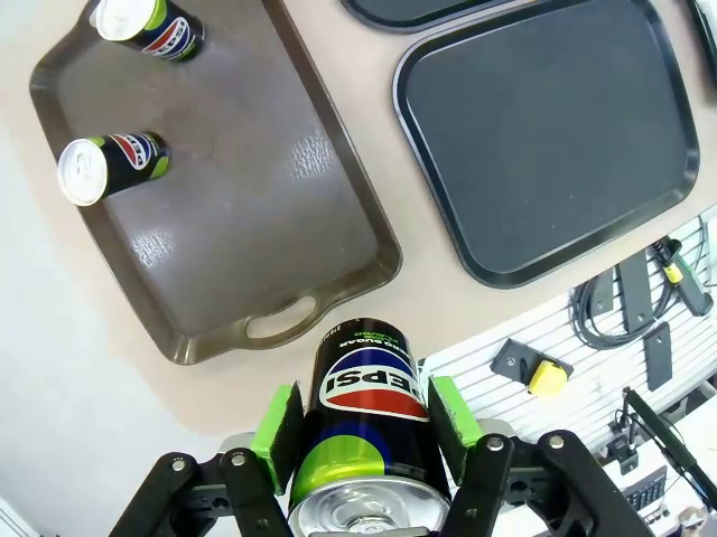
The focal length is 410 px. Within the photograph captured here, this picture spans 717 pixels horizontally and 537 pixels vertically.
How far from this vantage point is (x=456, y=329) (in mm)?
433

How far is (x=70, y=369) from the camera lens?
501 millimetres

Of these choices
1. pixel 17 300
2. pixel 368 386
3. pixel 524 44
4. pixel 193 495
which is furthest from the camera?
pixel 17 300

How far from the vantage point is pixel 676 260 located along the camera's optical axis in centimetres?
52.7

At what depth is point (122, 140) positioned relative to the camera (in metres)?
0.281

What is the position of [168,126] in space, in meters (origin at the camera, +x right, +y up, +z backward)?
(-0.185, 0.143, -0.349)

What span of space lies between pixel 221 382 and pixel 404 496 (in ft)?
1.335

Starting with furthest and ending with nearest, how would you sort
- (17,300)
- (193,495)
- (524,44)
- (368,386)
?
(17,300) > (524,44) > (368,386) > (193,495)

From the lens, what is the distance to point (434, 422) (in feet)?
0.414

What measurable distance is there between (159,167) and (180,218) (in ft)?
0.201

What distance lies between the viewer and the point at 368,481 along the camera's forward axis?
0.095 metres

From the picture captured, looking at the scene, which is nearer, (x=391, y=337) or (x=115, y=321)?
(x=391, y=337)

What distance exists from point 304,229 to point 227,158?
0.334 ft

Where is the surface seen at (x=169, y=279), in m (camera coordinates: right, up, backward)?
(-0.203, -0.006, -0.406)

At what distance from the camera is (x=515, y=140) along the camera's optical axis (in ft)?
1.184

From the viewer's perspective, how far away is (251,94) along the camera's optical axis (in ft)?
1.124

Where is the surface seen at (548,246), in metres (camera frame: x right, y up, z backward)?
(0.203, 0.029, -0.400)

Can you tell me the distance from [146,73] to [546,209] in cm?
42.8

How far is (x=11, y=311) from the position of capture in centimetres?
44.0

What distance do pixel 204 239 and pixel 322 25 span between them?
0.239 meters

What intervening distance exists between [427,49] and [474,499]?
0.359 metres

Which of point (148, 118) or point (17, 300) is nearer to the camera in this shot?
point (148, 118)

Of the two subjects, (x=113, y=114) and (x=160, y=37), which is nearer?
(x=160, y=37)
